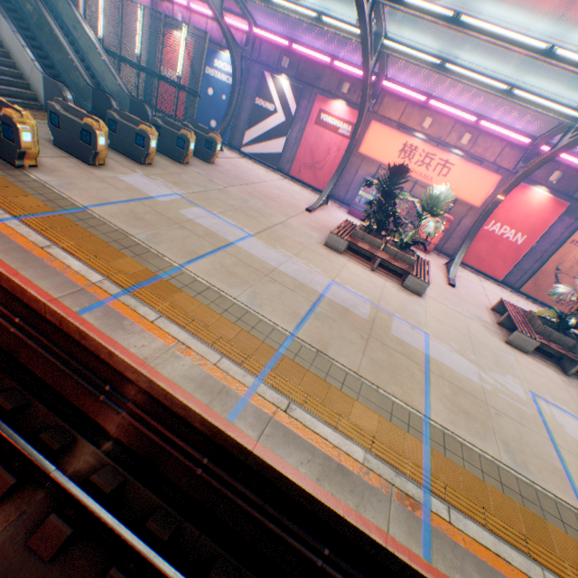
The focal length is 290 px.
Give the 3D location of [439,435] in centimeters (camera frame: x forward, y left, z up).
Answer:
(535, -278, -272)

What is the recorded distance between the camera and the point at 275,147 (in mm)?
17109

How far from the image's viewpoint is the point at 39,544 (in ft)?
11.1

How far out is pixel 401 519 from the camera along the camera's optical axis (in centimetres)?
391

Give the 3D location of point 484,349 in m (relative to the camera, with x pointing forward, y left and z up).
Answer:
(8.79, -5.95, -1.83)

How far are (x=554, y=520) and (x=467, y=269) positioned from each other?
1291 cm

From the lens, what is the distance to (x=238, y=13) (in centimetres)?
1536

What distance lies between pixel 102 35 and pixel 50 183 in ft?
41.3

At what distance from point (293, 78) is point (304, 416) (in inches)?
678

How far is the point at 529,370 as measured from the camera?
8711mm

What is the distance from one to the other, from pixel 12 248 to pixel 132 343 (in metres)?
3.11

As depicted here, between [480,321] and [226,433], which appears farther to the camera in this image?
[480,321]

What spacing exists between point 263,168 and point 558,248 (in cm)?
1584

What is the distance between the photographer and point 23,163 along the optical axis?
7582 mm

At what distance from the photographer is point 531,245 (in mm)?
14023

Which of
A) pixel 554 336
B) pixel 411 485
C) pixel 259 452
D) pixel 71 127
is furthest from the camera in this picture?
pixel 554 336

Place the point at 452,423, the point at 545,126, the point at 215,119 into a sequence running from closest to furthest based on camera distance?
the point at 452,423, the point at 545,126, the point at 215,119

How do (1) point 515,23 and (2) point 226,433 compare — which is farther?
(1) point 515,23

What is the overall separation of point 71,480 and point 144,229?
17.9 feet

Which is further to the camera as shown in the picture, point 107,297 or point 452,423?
point 452,423

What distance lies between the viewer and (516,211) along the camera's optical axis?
1377cm

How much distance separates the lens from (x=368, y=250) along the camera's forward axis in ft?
34.0

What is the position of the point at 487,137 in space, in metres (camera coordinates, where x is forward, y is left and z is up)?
(13.25, -9.09, 6.94)
